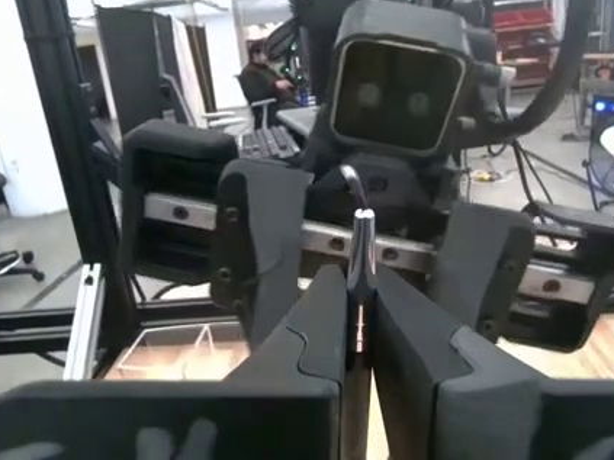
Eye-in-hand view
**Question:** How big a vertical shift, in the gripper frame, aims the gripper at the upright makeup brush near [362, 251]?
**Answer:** Up: 10 mm

